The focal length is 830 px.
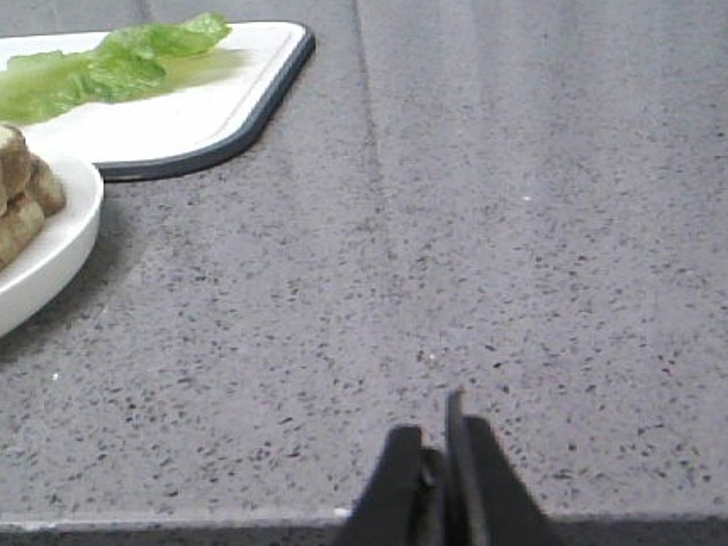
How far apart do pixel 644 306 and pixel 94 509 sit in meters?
0.167

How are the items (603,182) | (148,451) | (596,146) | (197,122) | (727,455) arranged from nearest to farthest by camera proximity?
1. (727,455)
2. (148,451)
3. (603,182)
4. (596,146)
5. (197,122)

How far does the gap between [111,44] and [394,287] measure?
0.282 metres

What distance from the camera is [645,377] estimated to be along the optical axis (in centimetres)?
22.9

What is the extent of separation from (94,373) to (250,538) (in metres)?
0.086

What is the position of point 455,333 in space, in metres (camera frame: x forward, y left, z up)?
(0.258, -0.028, -0.019)

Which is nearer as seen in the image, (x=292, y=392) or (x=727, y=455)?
(x=727, y=455)

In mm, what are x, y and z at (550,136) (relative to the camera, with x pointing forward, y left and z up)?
(381, -86, 63)

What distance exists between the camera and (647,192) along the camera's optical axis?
32.3cm

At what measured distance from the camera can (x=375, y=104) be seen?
445 mm

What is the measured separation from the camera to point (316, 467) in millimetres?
216

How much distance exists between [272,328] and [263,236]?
2.54 inches

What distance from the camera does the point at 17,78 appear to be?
1.492 feet

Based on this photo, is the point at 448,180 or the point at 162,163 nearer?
the point at 448,180

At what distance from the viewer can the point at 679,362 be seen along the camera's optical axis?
232 millimetres

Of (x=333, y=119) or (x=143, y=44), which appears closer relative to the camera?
(x=333, y=119)

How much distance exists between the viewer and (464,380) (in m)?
0.237

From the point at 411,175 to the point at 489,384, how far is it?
0.147m

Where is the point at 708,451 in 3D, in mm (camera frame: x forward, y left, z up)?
(202, -85, -44)

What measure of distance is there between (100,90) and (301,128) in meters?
0.124

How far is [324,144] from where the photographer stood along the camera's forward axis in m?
0.403

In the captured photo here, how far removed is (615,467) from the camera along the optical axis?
0.202 meters

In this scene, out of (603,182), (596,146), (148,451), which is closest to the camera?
(148,451)
